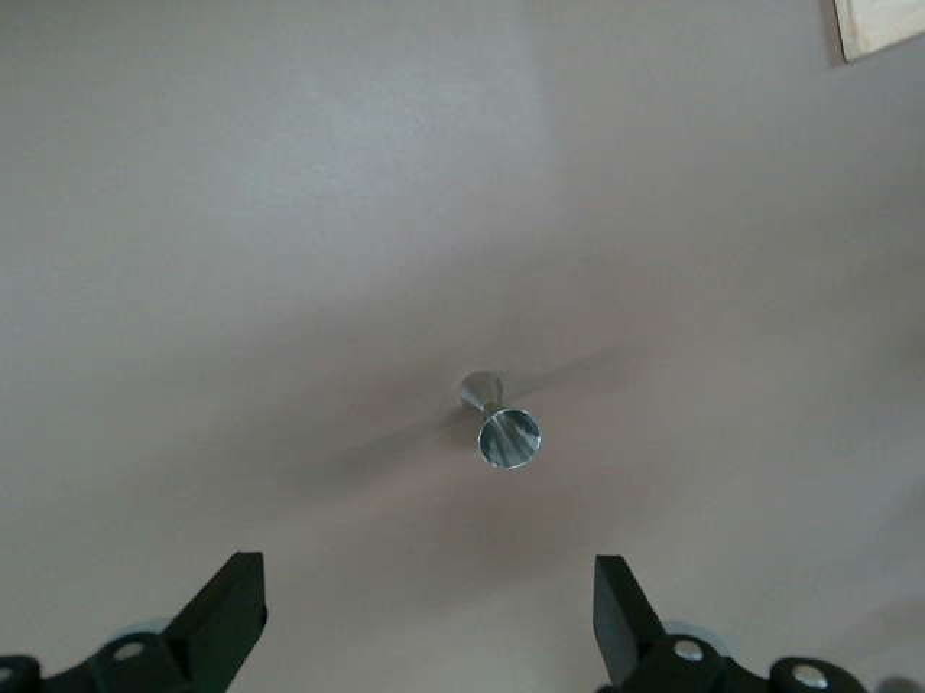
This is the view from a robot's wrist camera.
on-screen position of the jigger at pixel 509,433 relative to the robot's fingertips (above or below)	above
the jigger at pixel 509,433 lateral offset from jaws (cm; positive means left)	-4.2
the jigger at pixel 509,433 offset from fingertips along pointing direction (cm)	25.7
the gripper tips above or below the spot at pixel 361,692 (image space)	above
